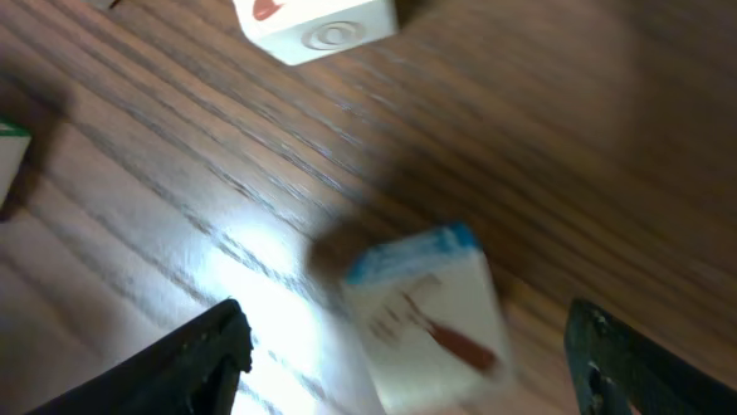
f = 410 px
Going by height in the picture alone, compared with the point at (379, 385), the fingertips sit higher.
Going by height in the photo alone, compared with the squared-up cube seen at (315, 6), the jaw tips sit lower.
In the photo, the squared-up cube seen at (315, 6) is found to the left of the gripper.
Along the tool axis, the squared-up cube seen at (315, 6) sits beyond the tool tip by 0.6 inches.
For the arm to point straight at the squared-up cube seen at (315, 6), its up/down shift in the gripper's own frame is 2.8 inches up.
